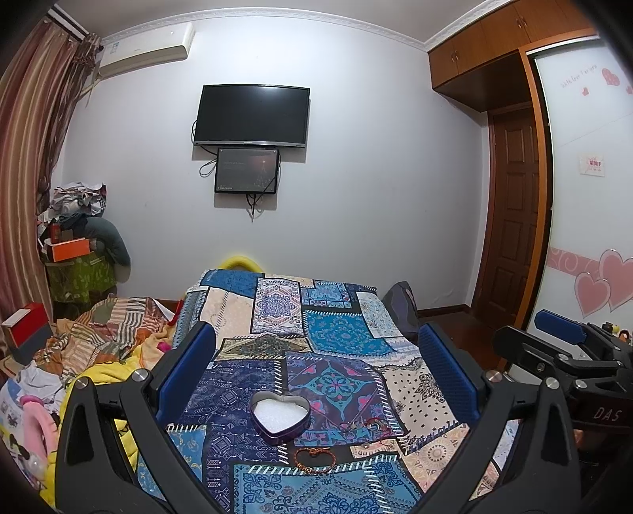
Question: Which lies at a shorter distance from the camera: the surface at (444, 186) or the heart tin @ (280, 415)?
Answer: The heart tin @ (280, 415).

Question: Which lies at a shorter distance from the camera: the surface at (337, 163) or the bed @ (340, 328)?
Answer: The bed @ (340, 328).

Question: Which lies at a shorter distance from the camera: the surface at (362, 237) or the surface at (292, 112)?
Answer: The surface at (292, 112).

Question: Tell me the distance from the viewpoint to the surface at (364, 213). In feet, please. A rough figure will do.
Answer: 6 ft.

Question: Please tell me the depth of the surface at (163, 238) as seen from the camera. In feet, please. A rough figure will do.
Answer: 5 ft.

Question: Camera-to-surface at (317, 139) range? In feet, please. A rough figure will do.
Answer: 5 ft.

